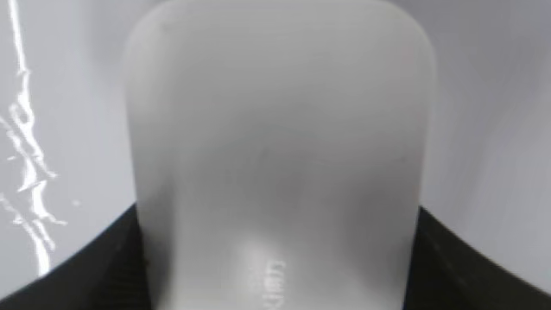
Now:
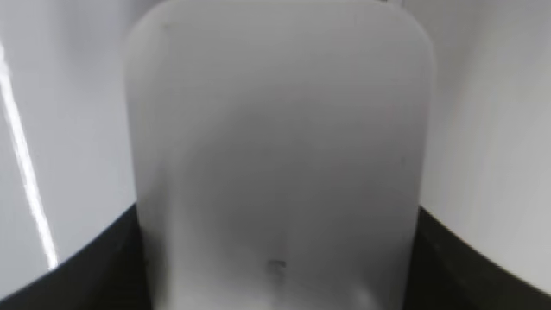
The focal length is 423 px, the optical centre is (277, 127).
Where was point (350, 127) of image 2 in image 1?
out of view
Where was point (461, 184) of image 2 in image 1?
out of view
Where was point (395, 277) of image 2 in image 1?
on the gripper
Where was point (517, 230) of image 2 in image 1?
out of view
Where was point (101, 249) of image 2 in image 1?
on the gripper
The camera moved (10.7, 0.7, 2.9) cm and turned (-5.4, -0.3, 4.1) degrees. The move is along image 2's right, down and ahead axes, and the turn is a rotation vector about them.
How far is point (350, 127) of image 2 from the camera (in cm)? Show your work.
Match in image 1: out of view, so can't triangulate
Estimated depth ≈ 9.1 cm
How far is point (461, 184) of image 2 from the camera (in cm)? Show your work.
Match in image 1: out of view, so can't triangulate
Estimated depth ≈ 14.7 cm
